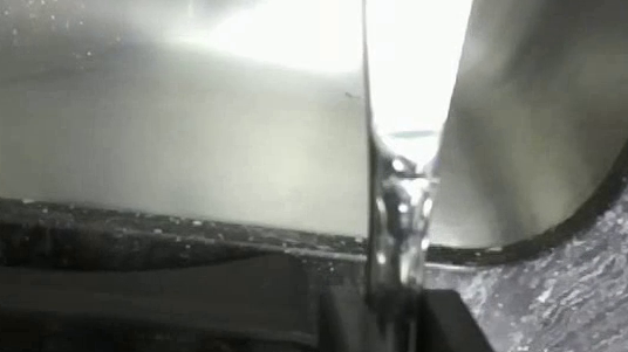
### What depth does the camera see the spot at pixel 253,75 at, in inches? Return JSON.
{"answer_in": 15.5}

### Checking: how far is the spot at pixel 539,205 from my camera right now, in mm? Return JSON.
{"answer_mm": 330}

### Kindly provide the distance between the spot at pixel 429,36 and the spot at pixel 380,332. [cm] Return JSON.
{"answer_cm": 5.5}

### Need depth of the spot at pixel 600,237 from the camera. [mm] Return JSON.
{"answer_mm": 311}

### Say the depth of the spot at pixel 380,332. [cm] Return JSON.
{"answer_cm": 16.3}

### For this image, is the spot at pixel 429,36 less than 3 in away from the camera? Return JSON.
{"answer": false}

